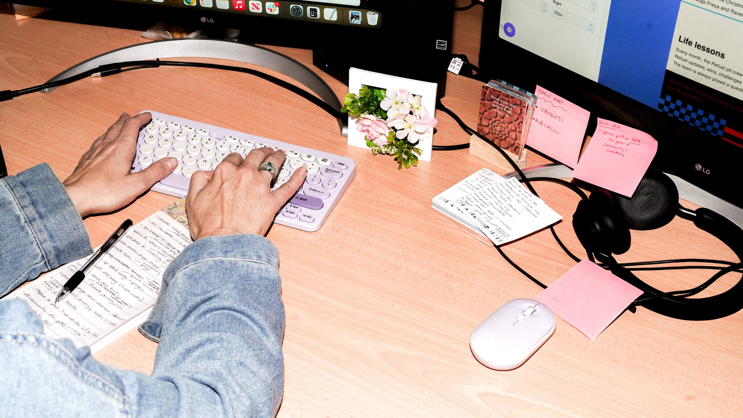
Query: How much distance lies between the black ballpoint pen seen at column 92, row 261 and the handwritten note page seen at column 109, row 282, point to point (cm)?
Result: Roughly 3.5 cm in a straight line.
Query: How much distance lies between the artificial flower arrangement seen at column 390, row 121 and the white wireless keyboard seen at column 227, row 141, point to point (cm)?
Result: Roughly 20.4 cm in a straight line.
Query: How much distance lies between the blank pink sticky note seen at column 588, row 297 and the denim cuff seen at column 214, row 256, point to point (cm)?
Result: Roughly 37.8 cm in a straight line.
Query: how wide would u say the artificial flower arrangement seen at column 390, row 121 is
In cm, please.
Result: I'd put it at 11.2 cm.
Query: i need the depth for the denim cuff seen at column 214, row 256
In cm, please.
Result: 67.5 cm.
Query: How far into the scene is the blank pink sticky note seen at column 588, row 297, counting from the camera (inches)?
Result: The camera is 28.2 in from the blank pink sticky note seen at column 588, row 297.
